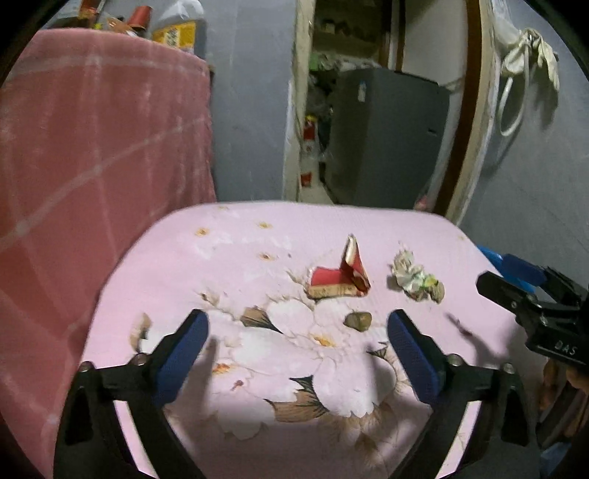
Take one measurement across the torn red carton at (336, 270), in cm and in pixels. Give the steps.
Actual size ≈ 4.4 cm
Edge pixels: (308, 280), (362, 263)
Size in pixels = sqrt((362 - 308)^2 + (280 - 263)^2) = 57 px
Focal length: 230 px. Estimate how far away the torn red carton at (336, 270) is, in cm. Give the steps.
Distance = focal length * actual size / size in pixels = 230 * 4.4 / 57 = 17.8 cm
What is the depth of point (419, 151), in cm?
98.1
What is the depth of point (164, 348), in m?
0.067
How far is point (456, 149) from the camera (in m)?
0.712
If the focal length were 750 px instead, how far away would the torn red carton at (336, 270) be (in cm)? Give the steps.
Distance = focal length * actual size / size in pixels = 750 * 4.4 / 57 = 57.9 cm
